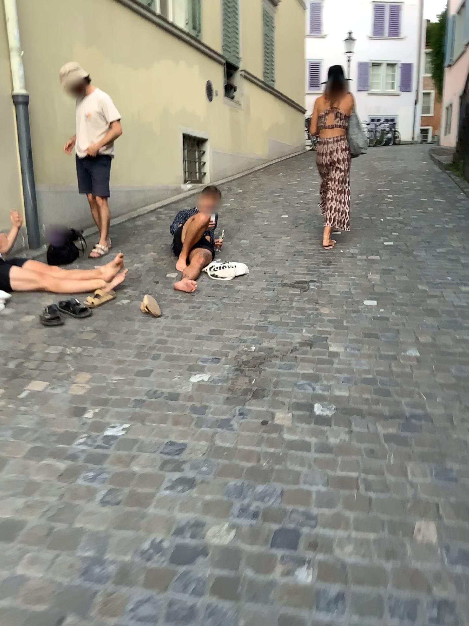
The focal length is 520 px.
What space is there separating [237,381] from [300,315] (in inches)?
38.5

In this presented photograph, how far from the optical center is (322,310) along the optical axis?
350cm

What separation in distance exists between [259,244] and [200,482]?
10.6 feet

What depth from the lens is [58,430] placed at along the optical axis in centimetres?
220

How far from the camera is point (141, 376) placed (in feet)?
8.68

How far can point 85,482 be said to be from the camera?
6.24 feet

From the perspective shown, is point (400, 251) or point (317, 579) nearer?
point (317, 579)

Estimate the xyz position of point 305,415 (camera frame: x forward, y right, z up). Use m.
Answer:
(2.31, 0.32, -0.49)

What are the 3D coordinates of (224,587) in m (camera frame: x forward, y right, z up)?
(1.47, -0.02, -0.80)

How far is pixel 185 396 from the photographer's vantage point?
8.09 feet

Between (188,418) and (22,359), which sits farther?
(22,359)

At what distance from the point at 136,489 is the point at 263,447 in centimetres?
53

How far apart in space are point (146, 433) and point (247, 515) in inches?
25.0

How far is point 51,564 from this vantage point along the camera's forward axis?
155cm

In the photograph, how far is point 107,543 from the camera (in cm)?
163

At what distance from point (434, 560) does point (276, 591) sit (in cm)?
50

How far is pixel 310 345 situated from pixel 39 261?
8.11 feet

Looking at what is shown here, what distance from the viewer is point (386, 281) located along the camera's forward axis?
4.04 meters

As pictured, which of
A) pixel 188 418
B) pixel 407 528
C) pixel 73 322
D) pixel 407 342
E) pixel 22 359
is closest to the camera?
pixel 407 528

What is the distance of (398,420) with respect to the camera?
2.26 m

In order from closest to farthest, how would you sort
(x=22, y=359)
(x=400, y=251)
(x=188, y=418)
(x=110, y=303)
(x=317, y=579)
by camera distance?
(x=317, y=579) → (x=188, y=418) → (x=22, y=359) → (x=110, y=303) → (x=400, y=251)

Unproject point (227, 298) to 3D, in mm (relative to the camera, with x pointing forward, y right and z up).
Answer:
(3764, -46, 56)

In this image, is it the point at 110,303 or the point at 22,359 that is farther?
the point at 110,303
